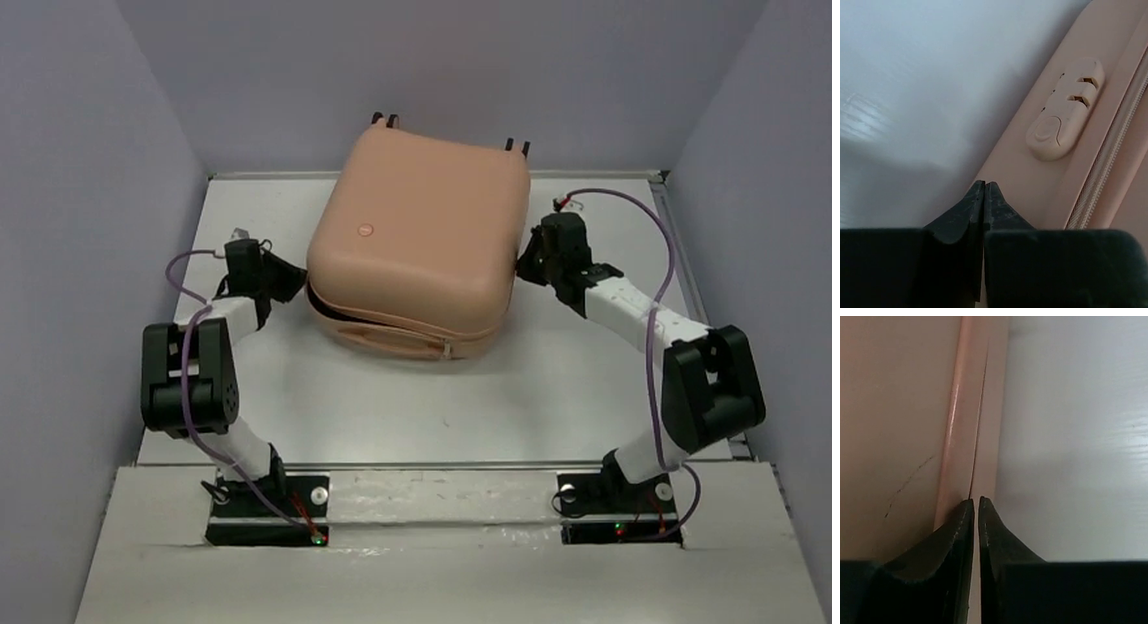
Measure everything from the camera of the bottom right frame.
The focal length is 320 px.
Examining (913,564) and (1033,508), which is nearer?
(913,564)

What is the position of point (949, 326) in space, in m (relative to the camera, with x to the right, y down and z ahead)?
(-0.020, -0.066, 0.144)

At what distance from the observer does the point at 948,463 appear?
0.144 meters

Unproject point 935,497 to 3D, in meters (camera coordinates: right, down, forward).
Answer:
(-0.026, 0.012, 0.140)

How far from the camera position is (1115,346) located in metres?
0.237

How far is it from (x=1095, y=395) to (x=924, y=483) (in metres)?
0.163

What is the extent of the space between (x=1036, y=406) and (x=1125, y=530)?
0.377 ft

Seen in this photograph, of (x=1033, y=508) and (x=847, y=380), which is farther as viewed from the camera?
(x=1033, y=508)

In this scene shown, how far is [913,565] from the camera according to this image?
75mm

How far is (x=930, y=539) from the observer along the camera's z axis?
0.095 metres

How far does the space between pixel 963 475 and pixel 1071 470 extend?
119 mm

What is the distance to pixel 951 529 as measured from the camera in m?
0.104

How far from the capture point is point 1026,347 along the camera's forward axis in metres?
0.260

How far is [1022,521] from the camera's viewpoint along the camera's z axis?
0.857 ft

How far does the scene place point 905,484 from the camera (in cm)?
12.4

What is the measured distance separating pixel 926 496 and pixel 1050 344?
0.178 metres

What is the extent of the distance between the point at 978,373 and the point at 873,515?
89 millimetres

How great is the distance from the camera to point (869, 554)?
111 mm

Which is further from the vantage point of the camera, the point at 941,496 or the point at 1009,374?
the point at 1009,374

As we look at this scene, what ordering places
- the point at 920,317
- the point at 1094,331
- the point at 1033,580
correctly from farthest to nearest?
the point at 1094,331 → the point at 920,317 → the point at 1033,580

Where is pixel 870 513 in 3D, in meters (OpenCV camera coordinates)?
(-0.043, 0.015, 0.111)

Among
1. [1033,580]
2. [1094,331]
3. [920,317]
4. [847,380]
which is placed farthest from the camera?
[1094,331]

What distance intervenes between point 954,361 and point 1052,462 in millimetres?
131
